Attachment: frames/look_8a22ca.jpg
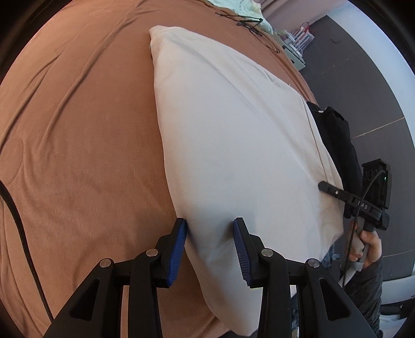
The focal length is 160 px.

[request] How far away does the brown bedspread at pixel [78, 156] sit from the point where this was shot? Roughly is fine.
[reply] 104mm
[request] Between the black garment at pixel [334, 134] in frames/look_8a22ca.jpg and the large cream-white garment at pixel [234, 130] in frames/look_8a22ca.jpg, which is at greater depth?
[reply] The black garment
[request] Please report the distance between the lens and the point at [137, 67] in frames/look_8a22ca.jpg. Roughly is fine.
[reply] 155mm
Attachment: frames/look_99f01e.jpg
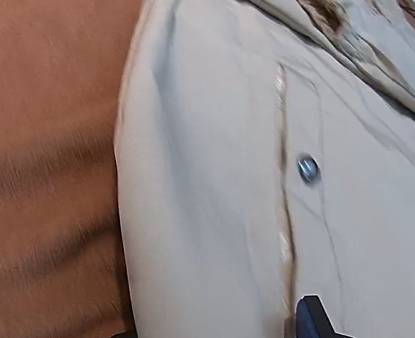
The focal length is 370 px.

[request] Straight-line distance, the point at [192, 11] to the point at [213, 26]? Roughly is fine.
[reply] 16mm
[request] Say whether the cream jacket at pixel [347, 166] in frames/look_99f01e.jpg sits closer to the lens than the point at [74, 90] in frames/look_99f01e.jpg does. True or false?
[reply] False
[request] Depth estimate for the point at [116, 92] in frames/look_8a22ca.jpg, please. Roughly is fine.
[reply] 135mm
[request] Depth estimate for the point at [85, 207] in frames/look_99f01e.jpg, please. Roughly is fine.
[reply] 111mm
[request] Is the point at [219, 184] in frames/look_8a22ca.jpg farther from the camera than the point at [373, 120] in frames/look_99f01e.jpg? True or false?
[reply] False
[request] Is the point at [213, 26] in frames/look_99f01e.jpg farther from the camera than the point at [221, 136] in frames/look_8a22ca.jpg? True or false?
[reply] True
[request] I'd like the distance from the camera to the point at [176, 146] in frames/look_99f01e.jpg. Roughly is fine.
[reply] 127mm
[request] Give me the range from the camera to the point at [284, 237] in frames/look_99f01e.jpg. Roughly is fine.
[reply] 137mm
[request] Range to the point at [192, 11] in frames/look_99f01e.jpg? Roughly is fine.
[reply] 207mm
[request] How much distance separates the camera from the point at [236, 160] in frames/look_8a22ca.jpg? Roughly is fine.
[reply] 152mm
